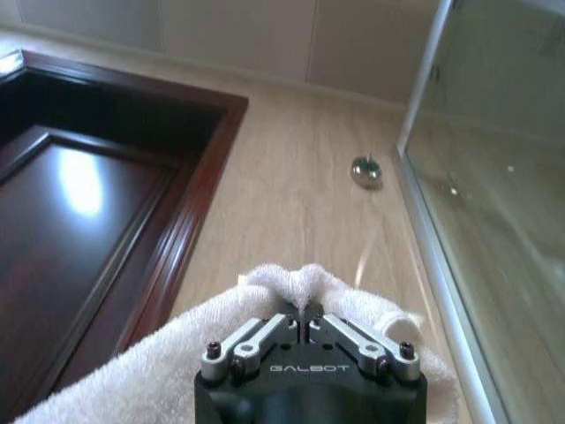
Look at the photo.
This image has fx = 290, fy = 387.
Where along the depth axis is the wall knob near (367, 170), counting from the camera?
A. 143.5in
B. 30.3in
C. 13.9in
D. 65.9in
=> B.
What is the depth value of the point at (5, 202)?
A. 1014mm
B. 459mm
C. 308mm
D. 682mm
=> D.
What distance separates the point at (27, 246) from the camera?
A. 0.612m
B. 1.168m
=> A.
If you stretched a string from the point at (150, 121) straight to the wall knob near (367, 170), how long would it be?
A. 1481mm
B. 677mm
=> B.
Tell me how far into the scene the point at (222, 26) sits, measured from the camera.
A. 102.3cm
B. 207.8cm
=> A.
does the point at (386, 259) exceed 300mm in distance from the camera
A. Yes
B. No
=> A.
